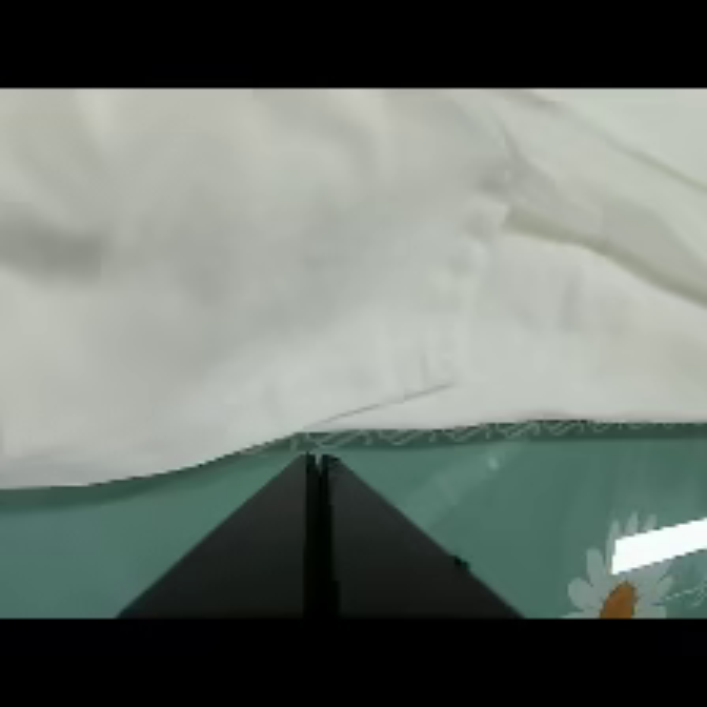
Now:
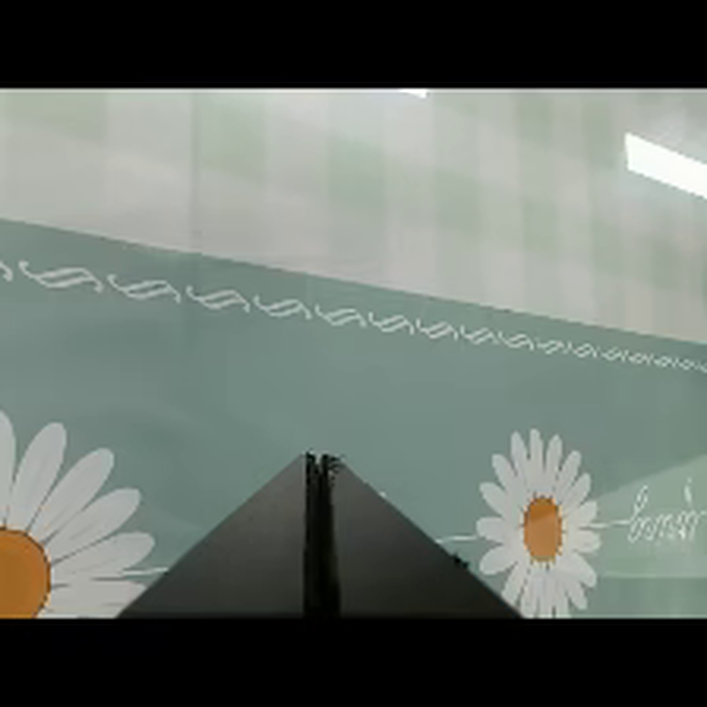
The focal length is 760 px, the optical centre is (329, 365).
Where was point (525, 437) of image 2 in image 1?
[622, 521]
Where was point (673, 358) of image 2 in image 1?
out of view
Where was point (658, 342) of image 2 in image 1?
out of view
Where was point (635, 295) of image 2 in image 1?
out of view
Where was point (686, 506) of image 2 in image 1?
out of view
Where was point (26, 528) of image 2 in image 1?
out of view
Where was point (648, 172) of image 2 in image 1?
out of view
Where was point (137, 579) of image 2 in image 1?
out of view
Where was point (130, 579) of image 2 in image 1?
out of view
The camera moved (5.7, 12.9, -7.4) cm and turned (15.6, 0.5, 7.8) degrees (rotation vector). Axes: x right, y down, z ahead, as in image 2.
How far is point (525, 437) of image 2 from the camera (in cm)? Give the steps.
In image 1: (622, 521)
Lens distortion: small
Without the rotation = (622, 521) rotated by (-15.6, -0.5, -7.8) degrees = (676, 707)
Disparity in y = 707 - 437 = 270 px
Pixels from centre = 707 - 365 = 342 px
Depth = (focal length * move down - pixels from centre * move ahead) / disparity = (760 * 12.9 - 342 * (-7.4)) / 270 = (9804 - (-2530.8)) / 270 = 12334.8 / 270 = 45.7 cm
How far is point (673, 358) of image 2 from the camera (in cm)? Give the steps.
In image 1: out of view, so can't triangulate
Depth by eye: about 57.4 cm
